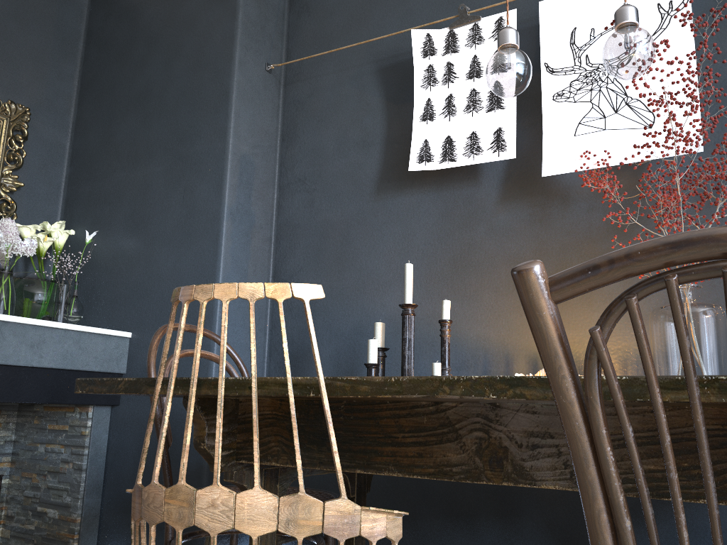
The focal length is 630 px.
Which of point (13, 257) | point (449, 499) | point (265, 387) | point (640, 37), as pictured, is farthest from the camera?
point (13, 257)

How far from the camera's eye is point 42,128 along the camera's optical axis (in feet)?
9.96

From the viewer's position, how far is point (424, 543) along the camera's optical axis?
212 centimetres

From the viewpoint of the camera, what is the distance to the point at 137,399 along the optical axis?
255 cm

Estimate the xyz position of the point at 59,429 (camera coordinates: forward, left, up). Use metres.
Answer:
(2.60, 1.26, -0.61)

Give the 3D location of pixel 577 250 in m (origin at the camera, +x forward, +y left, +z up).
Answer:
(2.03, -0.69, 0.10)

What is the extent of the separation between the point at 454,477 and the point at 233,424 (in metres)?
0.50

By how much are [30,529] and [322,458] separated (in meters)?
2.00

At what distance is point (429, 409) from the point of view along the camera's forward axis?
3.65 ft

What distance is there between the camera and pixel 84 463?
2485 mm

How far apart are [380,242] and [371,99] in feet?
2.02

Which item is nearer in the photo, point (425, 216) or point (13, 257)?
point (425, 216)

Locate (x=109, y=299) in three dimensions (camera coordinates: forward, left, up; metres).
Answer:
(2.76, 1.11, -0.07)

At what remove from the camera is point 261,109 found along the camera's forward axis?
273cm

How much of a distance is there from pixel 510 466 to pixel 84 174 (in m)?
2.70

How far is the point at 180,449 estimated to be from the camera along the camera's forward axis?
2.37m

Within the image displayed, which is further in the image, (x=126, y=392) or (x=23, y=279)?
(x=23, y=279)

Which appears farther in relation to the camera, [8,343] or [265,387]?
[8,343]

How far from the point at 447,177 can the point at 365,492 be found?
1175 millimetres

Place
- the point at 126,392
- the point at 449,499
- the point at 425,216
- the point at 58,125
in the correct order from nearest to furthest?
the point at 126,392
the point at 449,499
the point at 425,216
the point at 58,125

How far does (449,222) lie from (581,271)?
5.85 feet

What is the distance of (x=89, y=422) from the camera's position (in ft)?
8.28

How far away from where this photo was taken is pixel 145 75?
292cm
